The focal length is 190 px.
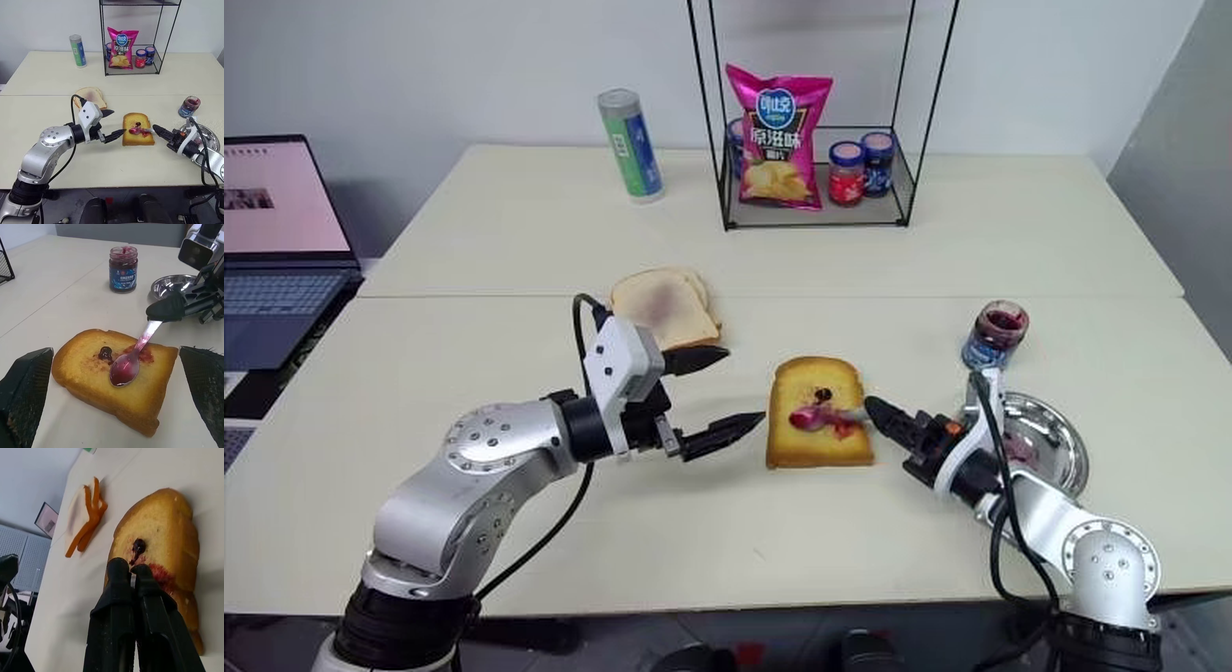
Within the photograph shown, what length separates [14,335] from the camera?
0.291m

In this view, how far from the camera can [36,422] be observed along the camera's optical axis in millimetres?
73

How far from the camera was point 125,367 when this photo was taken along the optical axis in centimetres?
19.8

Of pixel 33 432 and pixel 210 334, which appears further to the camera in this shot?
pixel 210 334

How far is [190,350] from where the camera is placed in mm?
95

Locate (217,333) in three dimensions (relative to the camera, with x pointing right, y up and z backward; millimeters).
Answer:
(159, 5, -288)

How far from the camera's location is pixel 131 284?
372mm

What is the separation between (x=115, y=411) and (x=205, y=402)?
0.369 ft

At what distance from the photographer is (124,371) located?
0.195 m

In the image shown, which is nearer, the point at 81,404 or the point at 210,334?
the point at 81,404

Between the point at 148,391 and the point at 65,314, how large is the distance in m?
0.213

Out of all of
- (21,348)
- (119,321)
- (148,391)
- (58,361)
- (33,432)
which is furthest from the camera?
(119,321)

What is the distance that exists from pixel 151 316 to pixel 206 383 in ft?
0.474

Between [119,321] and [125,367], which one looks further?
[119,321]

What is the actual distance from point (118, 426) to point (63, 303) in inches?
10.17

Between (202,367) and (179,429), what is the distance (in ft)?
0.430

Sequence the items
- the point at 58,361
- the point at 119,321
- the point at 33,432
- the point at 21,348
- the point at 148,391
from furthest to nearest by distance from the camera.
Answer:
the point at 119,321
the point at 21,348
the point at 58,361
the point at 148,391
the point at 33,432

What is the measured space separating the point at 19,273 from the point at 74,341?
360 millimetres

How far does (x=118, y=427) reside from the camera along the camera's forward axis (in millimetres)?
184

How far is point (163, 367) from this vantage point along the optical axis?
0.212 meters

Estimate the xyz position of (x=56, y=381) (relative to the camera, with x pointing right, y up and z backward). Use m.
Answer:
(-0.065, -0.053, -0.212)

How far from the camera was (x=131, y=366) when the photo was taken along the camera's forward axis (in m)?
0.200

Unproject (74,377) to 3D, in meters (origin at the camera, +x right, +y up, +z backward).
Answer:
(-0.042, -0.047, -0.204)
